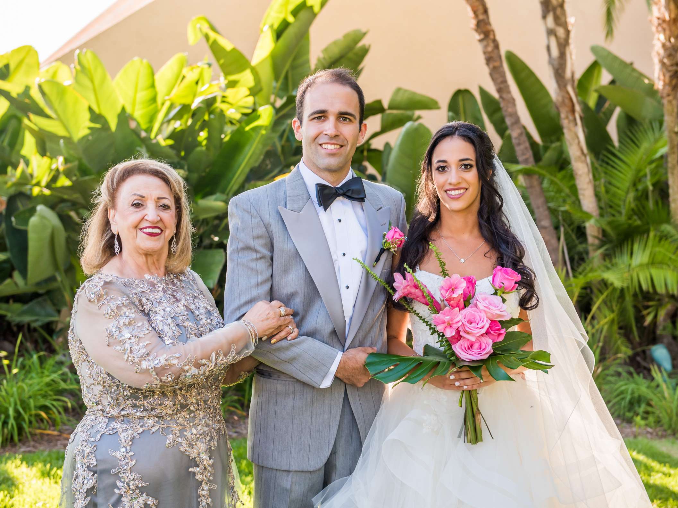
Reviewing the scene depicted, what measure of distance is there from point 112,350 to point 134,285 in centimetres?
26

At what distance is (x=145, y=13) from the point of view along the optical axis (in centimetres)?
824

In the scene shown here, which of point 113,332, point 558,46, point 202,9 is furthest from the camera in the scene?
point 202,9

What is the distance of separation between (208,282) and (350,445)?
2.68m

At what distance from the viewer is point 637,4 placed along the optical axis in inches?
353

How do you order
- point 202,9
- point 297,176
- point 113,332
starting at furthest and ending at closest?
point 202,9, point 297,176, point 113,332

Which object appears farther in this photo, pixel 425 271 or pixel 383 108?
pixel 383 108

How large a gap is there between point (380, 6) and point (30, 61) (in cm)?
467

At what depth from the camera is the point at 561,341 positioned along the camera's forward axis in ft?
8.68

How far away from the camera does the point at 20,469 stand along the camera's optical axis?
4319 mm

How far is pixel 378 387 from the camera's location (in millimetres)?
2625

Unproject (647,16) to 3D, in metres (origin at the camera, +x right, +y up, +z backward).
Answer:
(4.26, 3.29, -8.89)

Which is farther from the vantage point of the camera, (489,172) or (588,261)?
(588,261)

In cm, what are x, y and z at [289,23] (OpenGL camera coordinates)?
(-47, 221, -622)

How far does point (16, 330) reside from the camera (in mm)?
6229

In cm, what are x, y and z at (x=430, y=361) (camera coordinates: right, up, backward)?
(32, -38, -229)

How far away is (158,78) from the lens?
6047 mm

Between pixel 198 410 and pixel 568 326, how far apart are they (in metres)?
1.51

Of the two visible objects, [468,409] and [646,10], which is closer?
[468,409]

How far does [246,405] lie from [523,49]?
6264 millimetres

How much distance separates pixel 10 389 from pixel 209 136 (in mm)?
2583

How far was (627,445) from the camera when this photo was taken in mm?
4950

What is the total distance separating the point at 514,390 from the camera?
2.60 meters
